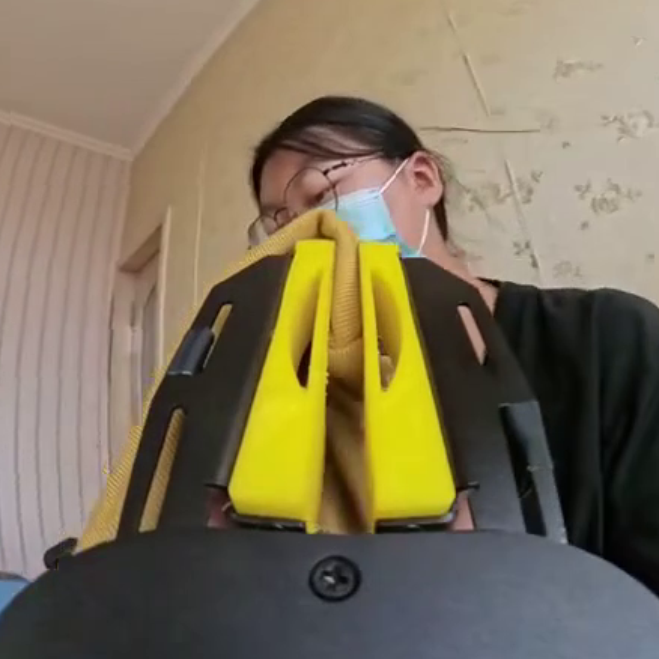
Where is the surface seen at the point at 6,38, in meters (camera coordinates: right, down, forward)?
(-1.923, -1.551, 1.641)

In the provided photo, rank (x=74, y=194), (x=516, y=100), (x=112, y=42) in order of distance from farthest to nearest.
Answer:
(x=74, y=194), (x=112, y=42), (x=516, y=100)

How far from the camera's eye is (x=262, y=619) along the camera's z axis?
4.9cm

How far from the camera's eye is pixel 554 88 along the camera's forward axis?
622 millimetres

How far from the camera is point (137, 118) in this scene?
2.467 m

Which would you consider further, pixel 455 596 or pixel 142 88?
pixel 142 88

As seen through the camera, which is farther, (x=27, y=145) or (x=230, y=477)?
(x=27, y=145)

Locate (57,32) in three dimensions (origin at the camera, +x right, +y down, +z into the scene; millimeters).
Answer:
(-1583, -1575, 1714)

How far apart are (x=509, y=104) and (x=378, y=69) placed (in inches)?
17.28

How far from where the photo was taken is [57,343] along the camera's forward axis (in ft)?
7.592

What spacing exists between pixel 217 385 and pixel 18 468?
2.708 m

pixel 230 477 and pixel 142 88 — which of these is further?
pixel 142 88

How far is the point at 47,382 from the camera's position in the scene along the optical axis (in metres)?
2.227

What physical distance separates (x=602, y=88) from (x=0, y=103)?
3.267 metres

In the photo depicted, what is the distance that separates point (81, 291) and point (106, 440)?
3.087ft

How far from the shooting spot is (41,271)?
7.527 ft

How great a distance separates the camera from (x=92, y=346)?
2.478 meters

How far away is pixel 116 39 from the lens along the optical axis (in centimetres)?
186.0

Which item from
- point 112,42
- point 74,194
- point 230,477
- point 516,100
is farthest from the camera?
point 74,194

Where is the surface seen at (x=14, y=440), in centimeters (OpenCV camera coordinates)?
(-176.3, 69.8, 201.9)

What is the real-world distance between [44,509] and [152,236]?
5.607ft

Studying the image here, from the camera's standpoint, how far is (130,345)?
2583mm

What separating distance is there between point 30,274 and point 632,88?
2912mm
